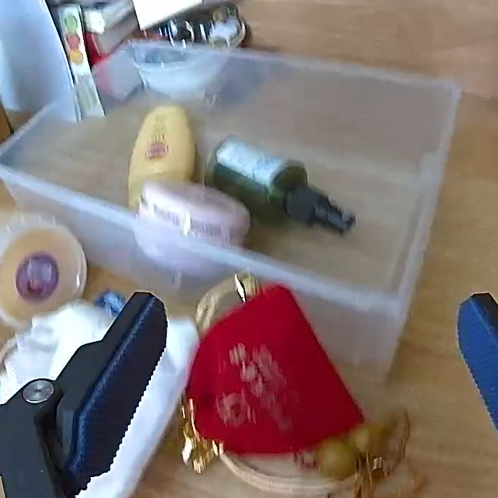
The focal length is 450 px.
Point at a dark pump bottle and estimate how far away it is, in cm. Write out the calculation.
Pixel: (274, 190)
Edges: (269, 221), (293, 160)
Apparent size = √((293 − 269)² + (221 − 160)²) = 66 px
True size ≈ 3.7 cm
Depth = focal length × true size / apparent size = 450 × 3.7 / 66 = 25.2 cm
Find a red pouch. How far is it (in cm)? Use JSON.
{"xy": [266, 389], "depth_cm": 16.5}
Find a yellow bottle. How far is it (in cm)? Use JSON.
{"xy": [162, 154], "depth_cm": 29.2}
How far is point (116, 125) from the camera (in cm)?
33.7
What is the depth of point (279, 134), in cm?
33.4
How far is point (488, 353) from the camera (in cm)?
8.9
